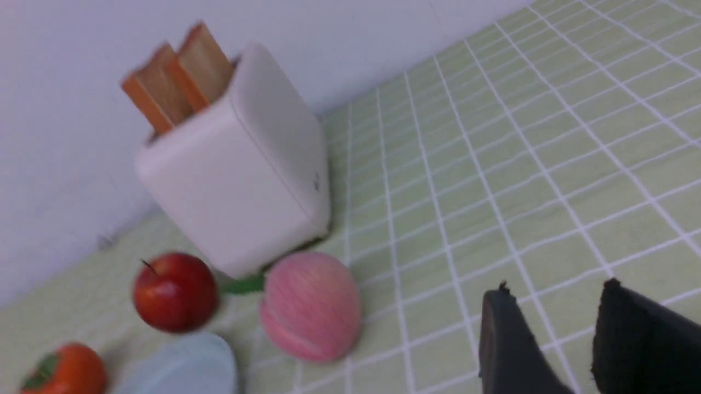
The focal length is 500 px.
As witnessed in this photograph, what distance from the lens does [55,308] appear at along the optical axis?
798mm

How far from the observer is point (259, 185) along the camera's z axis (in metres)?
0.451

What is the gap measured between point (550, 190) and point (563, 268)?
83mm

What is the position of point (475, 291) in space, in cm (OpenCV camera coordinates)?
(8.0, 6.0, 34.9)

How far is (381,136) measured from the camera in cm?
61.8

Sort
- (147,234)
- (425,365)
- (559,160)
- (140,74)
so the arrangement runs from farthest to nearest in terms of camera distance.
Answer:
(147,234) > (140,74) > (559,160) > (425,365)

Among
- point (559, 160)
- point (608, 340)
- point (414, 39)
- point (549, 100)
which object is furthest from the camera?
point (414, 39)

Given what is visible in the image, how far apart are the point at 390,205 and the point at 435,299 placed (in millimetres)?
144

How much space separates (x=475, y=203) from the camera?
1.382 feet

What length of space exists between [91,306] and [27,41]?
0.395m

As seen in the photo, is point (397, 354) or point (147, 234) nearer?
point (397, 354)

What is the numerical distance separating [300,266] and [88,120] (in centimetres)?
60.5

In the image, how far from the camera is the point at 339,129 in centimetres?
71.0

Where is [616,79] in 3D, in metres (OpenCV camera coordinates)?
(0.229, -0.114, 0.447)

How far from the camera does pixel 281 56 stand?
742 millimetres

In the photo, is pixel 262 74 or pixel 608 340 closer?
pixel 608 340

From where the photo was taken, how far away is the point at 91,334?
0.649m

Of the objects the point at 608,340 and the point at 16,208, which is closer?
the point at 608,340

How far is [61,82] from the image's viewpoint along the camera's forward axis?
0.755 metres

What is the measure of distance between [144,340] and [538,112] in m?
0.484

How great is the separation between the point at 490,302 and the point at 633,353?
1.06 inches

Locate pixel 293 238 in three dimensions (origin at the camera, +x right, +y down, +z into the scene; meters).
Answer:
(-0.066, 0.032, 0.489)

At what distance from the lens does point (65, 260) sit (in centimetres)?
93.8
